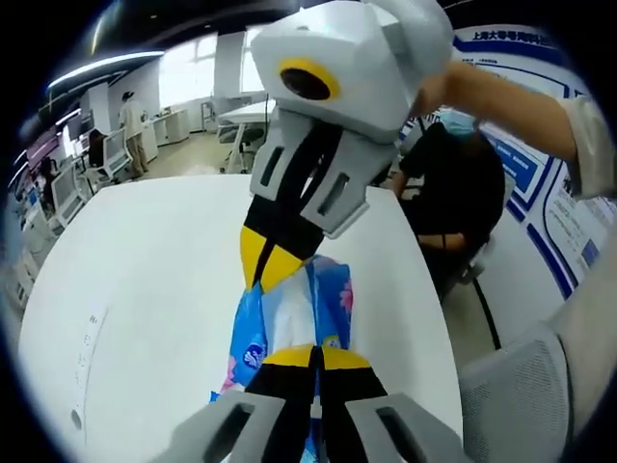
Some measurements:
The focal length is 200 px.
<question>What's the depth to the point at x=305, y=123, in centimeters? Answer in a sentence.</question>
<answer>From the lens, the point at x=305, y=123 is about 10.2 centimeters away.</answer>
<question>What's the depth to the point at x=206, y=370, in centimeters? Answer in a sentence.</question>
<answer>From the lens, the point at x=206, y=370 is about 18.4 centimeters away.</answer>
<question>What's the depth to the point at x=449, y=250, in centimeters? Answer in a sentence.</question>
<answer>From the lens, the point at x=449, y=250 is about 67.8 centimeters away.</answer>
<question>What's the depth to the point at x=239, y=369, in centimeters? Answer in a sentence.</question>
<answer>From the lens, the point at x=239, y=369 is about 11.4 centimeters away.</answer>
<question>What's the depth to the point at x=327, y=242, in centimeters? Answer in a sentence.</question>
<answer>From the lens, the point at x=327, y=242 is about 35.8 centimeters away.</answer>
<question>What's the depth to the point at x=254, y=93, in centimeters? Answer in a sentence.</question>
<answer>From the lens, the point at x=254, y=93 is about 283.5 centimeters away.</answer>
